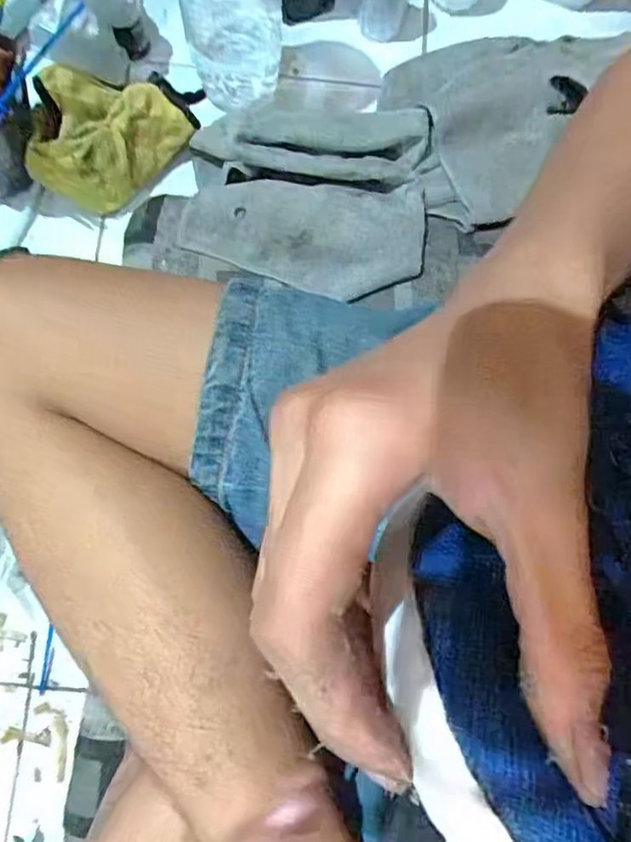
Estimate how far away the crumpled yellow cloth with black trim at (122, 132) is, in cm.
52.9
